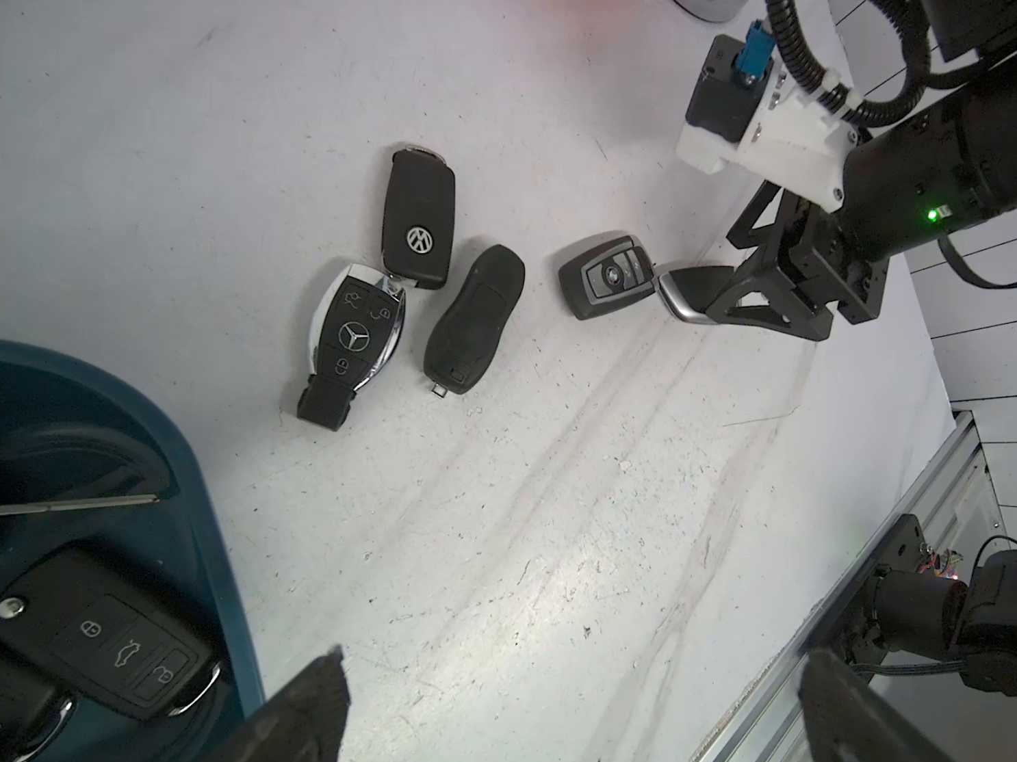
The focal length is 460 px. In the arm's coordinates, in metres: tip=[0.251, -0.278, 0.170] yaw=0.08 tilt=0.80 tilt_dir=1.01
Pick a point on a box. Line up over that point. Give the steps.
Box: pixel (209, 527)
Going straight down, the gripper lands at: (401, 564)
Gap right in the image ≈ -0.070 m
Gap up in the image ≈ 0.025 m
Image right, in the arm's axes = (cos(yaw), sin(yaw)) = (cos(0.08), sin(0.08)) = (0.997, 0.080)
Image up, in the arm's axes = (-sin(yaw), cos(yaw)) = (-0.080, 0.997)
Move = gap right * image right + gap up * image up = -0.070 * (0.997, 0.080) + 0.025 * (-0.080, 0.997) = (-0.072, 0.019) m
Goal = tip + move = (0.251, -0.278) + (-0.072, 0.019) = (0.179, -0.259) m
Distance to move = sqrt((-0.072)^2 + 0.019^2) = 0.074 m
Lined up already (within 0.02 m)? 0.074 >= 0.02, so no
